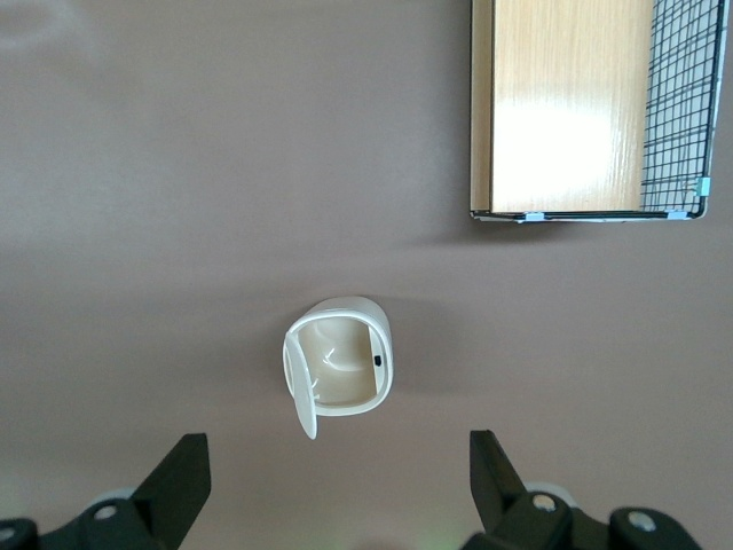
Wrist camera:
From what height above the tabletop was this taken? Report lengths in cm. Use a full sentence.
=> The camera is 64.5 centimetres above the tabletop.
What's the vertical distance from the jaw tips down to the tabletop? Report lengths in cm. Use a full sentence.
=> To bring its tips level with the tabletop, the hand must descend 50.1 centimetres.
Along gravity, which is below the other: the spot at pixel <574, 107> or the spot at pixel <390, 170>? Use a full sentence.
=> Of the spot at pixel <574, 107> and the spot at pixel <390, 170>, the spot at pixel <390, 170> is lower.
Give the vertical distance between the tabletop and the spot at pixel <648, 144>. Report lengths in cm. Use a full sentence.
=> Relative to the tabletop, the height of the spot at pixel <648, 144> is 15.9 centimetres.
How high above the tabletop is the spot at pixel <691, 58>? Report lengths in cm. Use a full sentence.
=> Relative to the tabletop, the height of the spot at pixel <691, 58> is 21.7 centimetres.
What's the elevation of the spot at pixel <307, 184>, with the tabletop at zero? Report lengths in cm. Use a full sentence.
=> The spot at pixel <307, 184> is 0.0 centimetres above the tabletop.
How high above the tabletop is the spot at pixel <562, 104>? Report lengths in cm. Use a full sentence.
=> The spot at pixel <562, 104> is 15.5 centimetres above the tabletop.
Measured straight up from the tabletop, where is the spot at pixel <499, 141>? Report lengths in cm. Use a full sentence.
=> The spot at pixel <499, 141> is 15.4 centimetres above the tabletop.
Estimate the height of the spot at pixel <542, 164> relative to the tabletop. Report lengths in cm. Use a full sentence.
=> The spot at pixel <542, 164> is 15.4 centimetres above the tabletop.
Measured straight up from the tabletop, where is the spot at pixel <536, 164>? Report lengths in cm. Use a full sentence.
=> Relative to the tabletop, the height of the spot at pixel <536, 164> is 15.4 centimetres.
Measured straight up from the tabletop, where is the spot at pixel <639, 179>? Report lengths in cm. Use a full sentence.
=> Relative to the tabletop, the height of the spot at pixel <639, 179> is 15.5 centimetres.
